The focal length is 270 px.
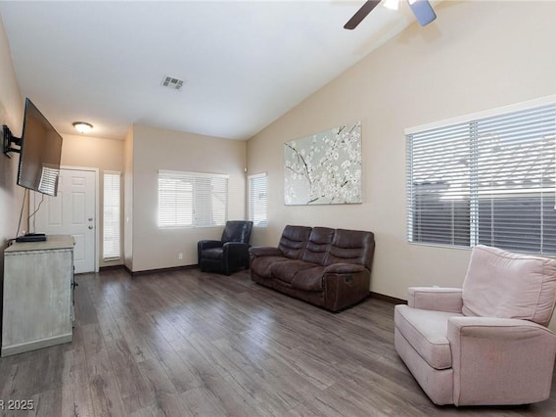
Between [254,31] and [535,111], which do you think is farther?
[254,31]

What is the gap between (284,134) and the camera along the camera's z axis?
17.6 ft

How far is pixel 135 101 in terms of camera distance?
14.4 feet

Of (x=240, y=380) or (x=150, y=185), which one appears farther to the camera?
(x=150, y=185)

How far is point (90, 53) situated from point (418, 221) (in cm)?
441

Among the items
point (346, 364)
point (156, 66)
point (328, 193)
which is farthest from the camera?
point (328, 193)

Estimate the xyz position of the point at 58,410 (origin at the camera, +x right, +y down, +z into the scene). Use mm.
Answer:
(-1344, 1242, 1757)

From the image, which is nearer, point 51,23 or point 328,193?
point 51,23

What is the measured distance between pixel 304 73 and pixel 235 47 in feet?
3.83

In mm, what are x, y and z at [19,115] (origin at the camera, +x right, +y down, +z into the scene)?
(-3319, -1191, 3708)

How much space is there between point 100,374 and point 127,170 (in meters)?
4.35

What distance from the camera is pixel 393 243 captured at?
139 inches

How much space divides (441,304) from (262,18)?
3399 millimetres

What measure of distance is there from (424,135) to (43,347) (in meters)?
4.49

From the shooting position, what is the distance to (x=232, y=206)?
6336 mm

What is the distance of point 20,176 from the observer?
2635mm

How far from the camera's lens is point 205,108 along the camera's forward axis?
4.81 metres

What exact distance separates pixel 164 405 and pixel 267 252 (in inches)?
118

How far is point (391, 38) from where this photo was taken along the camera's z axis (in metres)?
3.54

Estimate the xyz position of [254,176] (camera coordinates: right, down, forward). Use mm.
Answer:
(-526, -721, 6247)

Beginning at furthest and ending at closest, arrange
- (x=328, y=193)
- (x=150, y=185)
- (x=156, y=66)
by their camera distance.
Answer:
(x=150, y=185), (x=328, y=193), (x=156, y=66)

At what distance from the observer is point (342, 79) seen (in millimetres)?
4234

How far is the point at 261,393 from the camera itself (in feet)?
6.15
